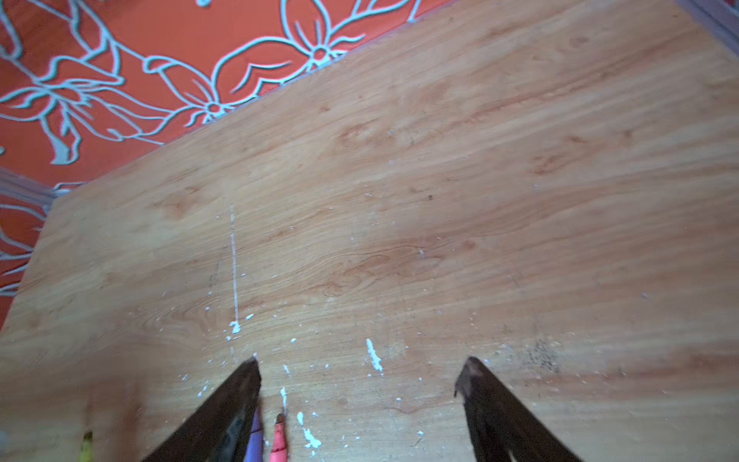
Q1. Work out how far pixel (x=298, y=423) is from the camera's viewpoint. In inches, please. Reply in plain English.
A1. Along the camera's viewing axis, pixel (x=298, y=423) is 9.7 inches out.

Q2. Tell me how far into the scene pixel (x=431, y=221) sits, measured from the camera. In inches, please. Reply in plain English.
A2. Pixel (x=431, y=221) is at a depth of 10.7 inches.

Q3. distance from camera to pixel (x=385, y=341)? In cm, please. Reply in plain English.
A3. The estimated depth of pixel (x=385, y=341) from the camera is 24.6 centimeters.

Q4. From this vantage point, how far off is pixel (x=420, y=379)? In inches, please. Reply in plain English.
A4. The range from the camera to pixel (x=420, y=379) is 8.9 inches.

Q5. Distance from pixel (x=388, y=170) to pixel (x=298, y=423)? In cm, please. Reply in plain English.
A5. The distance separating pixel (x=298, y=423) and pixel (x=388, y=170) is roughly 26.4 centimeters.

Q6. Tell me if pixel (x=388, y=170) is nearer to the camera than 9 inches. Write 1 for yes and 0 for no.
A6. 0

